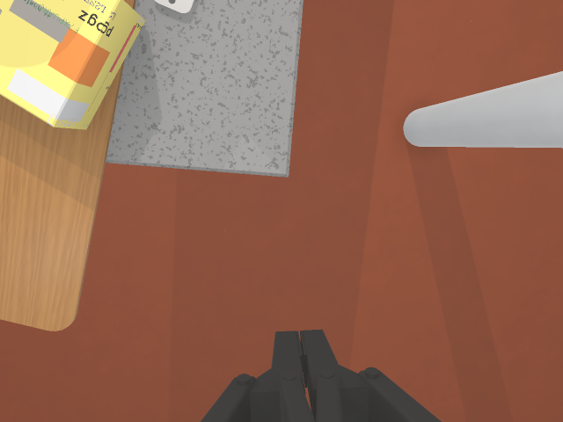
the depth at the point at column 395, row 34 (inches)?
It's 34.6 inches away.
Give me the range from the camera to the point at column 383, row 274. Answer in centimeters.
It's 97.7 centimeters away.
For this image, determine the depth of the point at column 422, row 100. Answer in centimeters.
It's about 90.4 centimeters away.
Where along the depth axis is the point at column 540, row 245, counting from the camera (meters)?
Looks like 0.966 meters.
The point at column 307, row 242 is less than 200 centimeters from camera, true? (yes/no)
yes
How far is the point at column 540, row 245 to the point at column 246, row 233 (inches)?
Around 29.2 inches.
